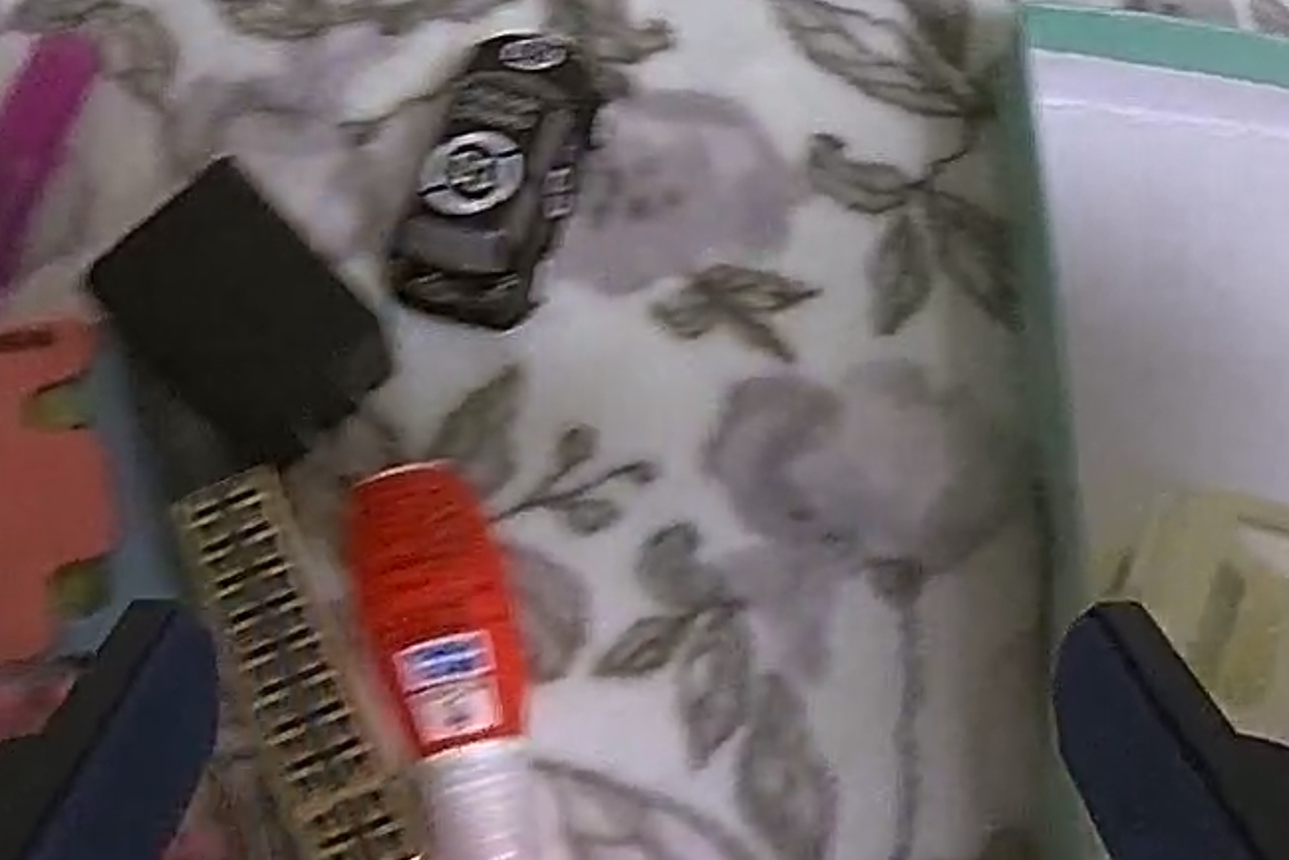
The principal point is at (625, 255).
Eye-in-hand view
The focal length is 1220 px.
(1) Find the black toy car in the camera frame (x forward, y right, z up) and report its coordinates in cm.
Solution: (23.7, -2.6, 2.0)
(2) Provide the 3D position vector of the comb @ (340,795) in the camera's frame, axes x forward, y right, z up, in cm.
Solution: (18.7, -4.8, -8.4)
